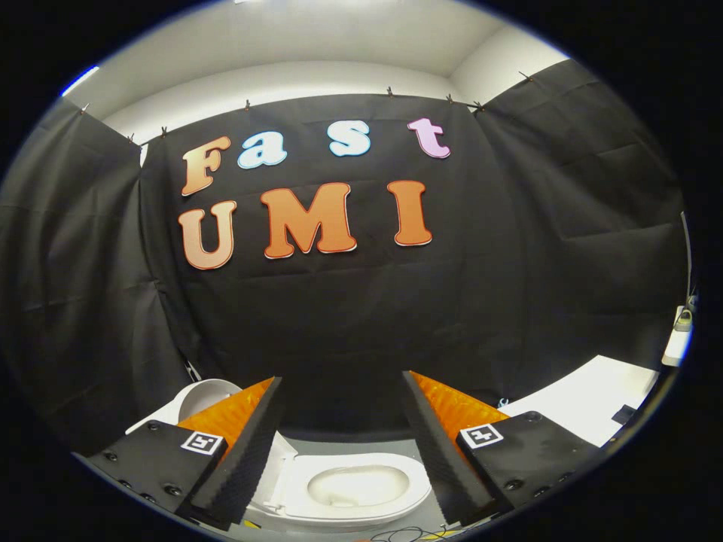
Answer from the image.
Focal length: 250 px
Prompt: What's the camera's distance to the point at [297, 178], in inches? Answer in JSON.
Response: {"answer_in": 43.1}

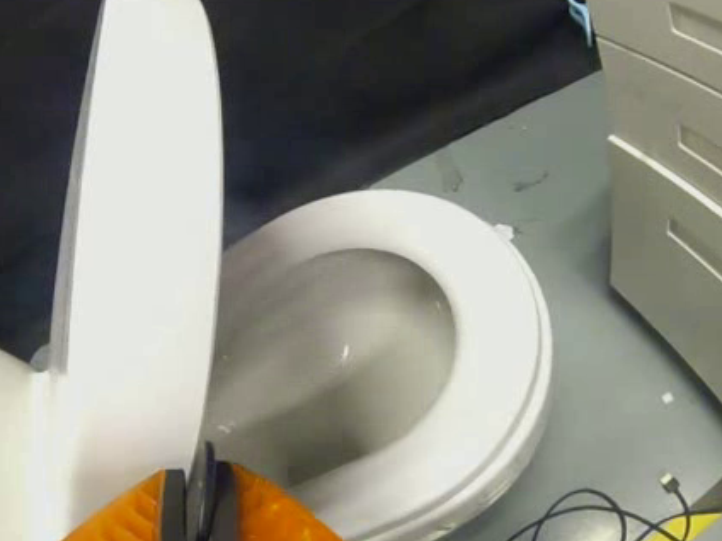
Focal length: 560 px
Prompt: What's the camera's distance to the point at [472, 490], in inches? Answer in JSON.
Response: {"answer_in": 13.3}

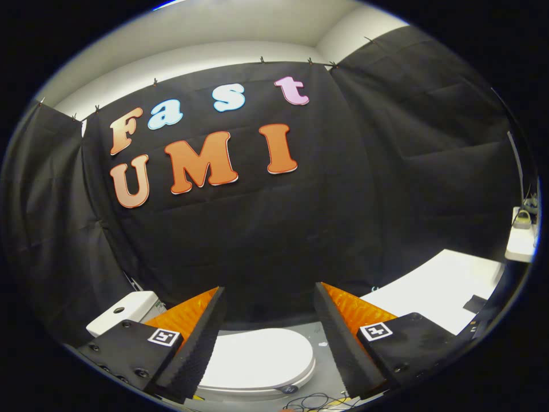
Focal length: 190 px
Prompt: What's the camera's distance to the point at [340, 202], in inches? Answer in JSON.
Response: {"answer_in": 43.9}

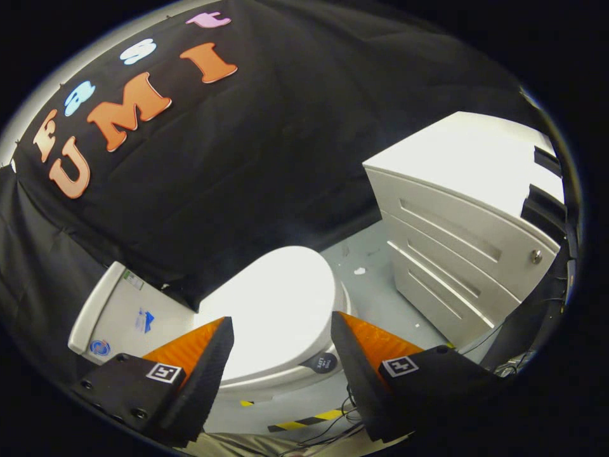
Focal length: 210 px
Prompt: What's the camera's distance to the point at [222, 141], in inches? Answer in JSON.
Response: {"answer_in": 31.8}

